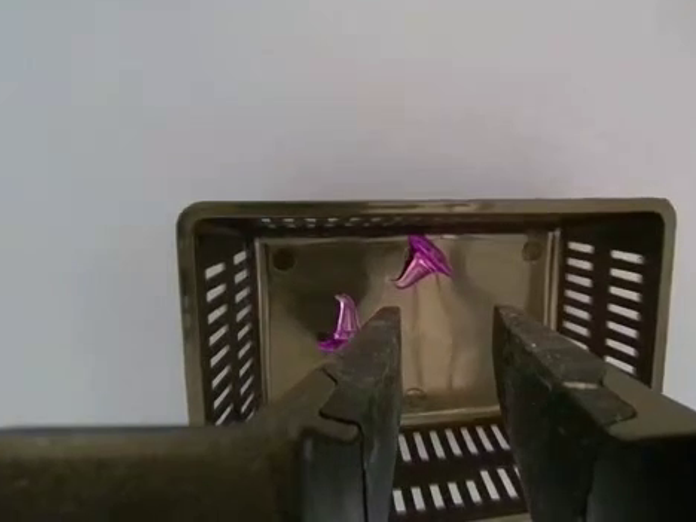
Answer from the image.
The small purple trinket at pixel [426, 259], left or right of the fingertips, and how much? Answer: left by 0.2 centimetres
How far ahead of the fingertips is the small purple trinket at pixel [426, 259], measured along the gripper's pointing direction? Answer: 8.4 centimetres
